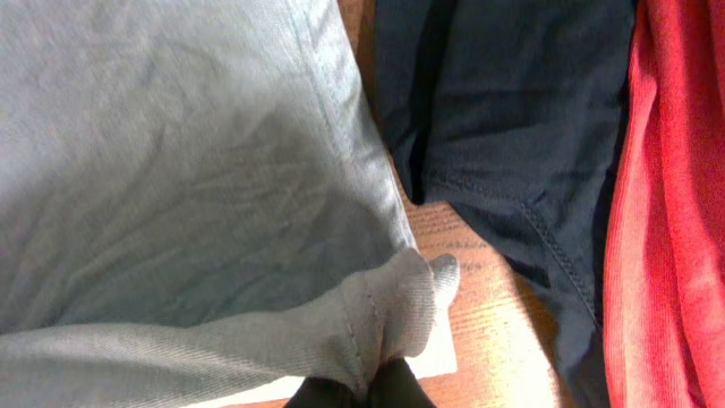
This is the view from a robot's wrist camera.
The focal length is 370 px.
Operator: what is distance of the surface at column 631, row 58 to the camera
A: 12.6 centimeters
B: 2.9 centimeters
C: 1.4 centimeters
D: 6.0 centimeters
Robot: A
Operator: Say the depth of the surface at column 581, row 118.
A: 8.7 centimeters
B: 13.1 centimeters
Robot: B
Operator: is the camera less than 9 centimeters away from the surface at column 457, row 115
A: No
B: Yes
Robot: A
